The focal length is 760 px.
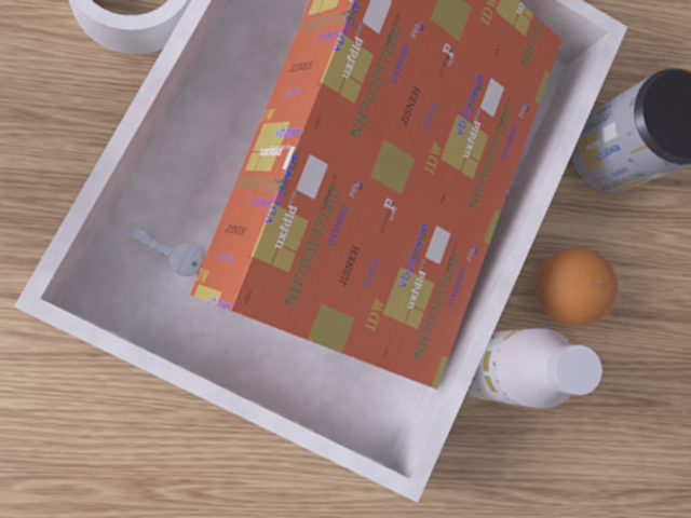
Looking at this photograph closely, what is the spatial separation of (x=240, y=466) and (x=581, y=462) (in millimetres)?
281

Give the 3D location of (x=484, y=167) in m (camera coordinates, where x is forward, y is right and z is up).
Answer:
(0.559, 0.102, 0.067)

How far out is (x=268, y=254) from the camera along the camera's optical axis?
46.4 cm

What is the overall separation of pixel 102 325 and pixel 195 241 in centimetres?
9.4

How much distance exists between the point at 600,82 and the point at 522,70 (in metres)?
0.07

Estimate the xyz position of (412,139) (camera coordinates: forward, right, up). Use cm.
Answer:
(51.8, 4.6, 8.1)

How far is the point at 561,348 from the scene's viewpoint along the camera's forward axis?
47.3 cm

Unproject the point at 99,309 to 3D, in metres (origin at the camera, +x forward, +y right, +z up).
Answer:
(0.572, -0.184, -0.038)

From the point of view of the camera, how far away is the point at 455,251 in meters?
0.55

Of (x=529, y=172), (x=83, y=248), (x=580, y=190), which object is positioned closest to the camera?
(x=83, y=248)

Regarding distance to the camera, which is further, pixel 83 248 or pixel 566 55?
pixel 566 55

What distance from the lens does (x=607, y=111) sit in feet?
1.98

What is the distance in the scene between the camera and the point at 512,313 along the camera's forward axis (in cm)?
63.6

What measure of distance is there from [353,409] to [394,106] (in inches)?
9.44

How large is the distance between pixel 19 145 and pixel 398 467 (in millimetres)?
375

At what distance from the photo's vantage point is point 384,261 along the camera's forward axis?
0.52 m

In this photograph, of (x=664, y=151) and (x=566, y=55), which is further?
(x=566, y=55)

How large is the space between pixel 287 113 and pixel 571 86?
263mm

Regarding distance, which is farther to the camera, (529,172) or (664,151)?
(529,172)

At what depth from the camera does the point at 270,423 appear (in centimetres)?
51.4

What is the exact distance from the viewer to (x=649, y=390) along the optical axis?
651 mm

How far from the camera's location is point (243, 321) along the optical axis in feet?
1.94

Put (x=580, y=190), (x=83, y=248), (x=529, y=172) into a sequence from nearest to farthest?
1. (x=83, y=248)
2. (x=529, y=172)
3. (x=580, y=190)
